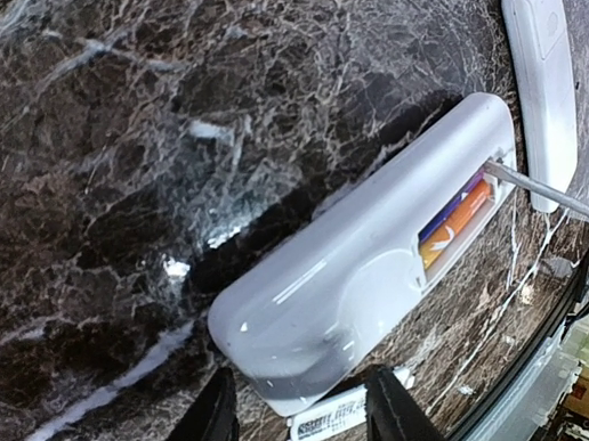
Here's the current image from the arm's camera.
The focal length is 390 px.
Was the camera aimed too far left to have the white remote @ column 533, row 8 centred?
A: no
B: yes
B
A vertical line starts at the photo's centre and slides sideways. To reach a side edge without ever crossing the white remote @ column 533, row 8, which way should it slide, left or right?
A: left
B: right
A
